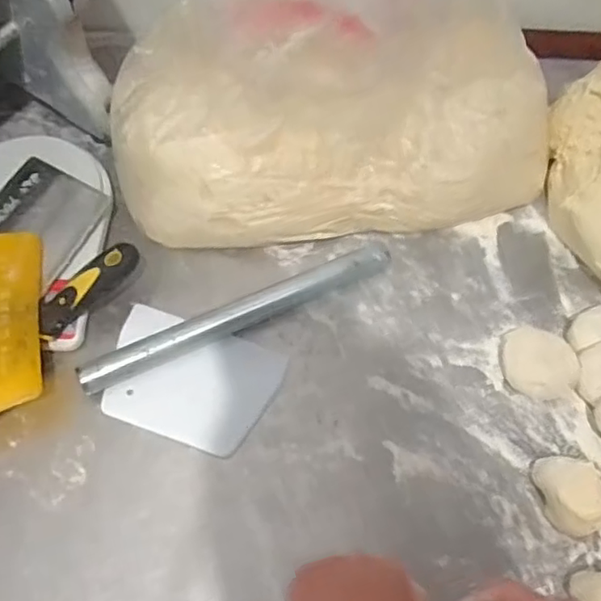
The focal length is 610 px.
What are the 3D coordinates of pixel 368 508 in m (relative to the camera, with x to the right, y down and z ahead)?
(0.055, 0.167, 0.488)

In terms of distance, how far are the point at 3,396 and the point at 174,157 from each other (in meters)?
0.242

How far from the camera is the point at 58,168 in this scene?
0.579 m

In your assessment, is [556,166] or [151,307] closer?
[151,307]

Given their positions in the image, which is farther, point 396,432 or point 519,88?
point 519,88

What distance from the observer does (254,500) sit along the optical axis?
489mm

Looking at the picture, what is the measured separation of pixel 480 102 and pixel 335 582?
1.457 feet

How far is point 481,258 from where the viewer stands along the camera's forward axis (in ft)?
1.977

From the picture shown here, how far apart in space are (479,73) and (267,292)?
29.0cm

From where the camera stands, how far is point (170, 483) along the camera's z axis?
491 mm

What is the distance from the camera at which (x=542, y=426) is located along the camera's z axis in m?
0.524

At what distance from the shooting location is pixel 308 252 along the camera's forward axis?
0.599m

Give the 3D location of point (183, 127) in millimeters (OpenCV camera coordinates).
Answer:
(-103, -153, 538)

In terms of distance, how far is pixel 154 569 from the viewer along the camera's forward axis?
0.467 m

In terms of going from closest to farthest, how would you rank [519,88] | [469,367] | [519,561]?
[519,561]
[469,367]
[519,88]

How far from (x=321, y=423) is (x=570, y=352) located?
22.5 cm

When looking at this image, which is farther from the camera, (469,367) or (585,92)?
(585,92)

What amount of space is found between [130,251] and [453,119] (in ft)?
1.063

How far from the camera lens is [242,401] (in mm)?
519

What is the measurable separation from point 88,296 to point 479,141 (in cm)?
38.6

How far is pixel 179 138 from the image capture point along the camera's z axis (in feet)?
1.759

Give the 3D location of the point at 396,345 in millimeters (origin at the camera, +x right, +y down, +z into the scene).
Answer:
(87, 41, 552)

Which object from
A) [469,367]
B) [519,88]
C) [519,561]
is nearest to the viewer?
[519,561]
